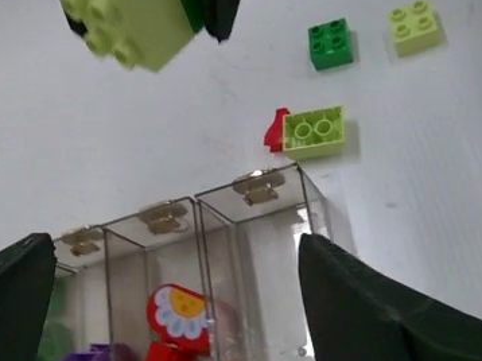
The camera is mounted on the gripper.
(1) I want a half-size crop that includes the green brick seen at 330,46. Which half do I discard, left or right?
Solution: Left
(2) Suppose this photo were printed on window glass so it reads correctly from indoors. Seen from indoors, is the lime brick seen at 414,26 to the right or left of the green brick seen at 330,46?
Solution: Right
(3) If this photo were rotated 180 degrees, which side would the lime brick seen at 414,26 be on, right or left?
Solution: Left
